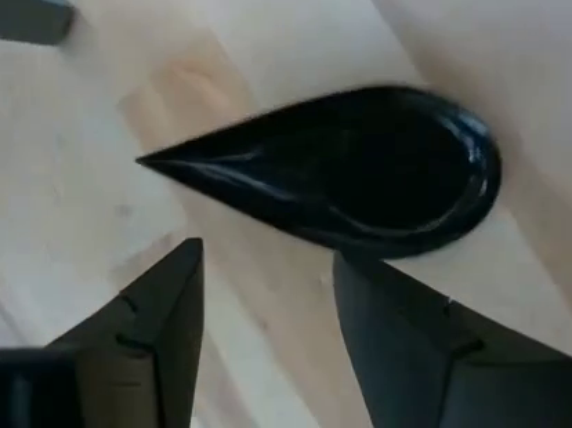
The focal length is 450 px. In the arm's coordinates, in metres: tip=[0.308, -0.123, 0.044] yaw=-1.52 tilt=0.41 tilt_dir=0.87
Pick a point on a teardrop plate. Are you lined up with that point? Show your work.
Teardrop plate: at (348, 173)
Where the gripper would land: (297, 237)
Offset right in the image ≈ 0.016 m
Offset up in the image ≈ 0.020 m
Image right, in the arm's axes = (cos(yaw), sin(yaw)) = (cos(-1.52), sin(-1.52)) = (0.051, -0.999)
Image up, in the arm's axes = (-sin(yaw), cos(yaw)) = (0.999, 0.051)
Move = offset right × image right + offset up × image up = 0.016 × (0.051, -0.999) + 0.020 × (0.999, 0.051) = (0.021, -0.015) m
New position = tip + move = (0.308, -0.123) + (0.021, -0.015) = (0.329, -0.138) m
Distance to move = √(0.021² + (-0.015)²) = 0.026 m
Lined up (within 0.02 m)? 0.026 ≥ 0.02, so no
